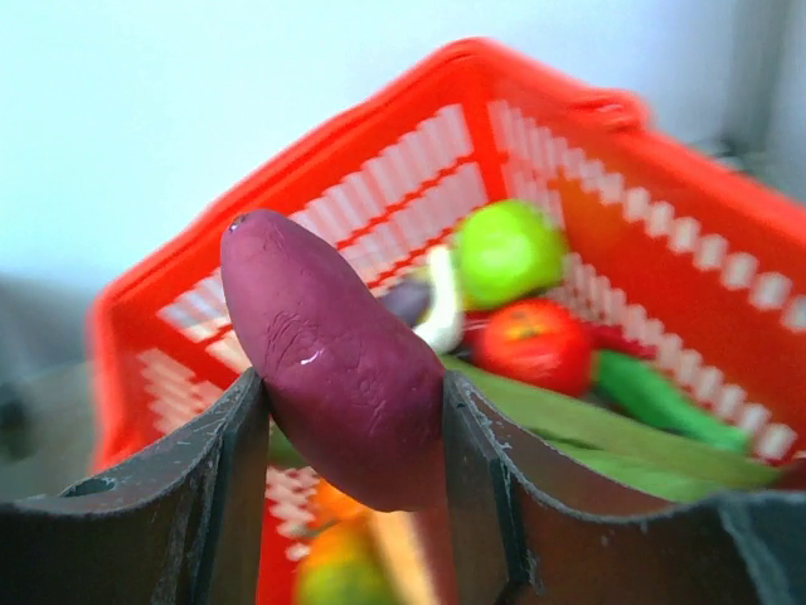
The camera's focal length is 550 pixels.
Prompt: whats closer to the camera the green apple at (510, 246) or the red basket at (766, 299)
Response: red basket

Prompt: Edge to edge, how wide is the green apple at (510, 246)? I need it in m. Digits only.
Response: 0.072

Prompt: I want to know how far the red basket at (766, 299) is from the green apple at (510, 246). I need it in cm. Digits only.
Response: 15.3

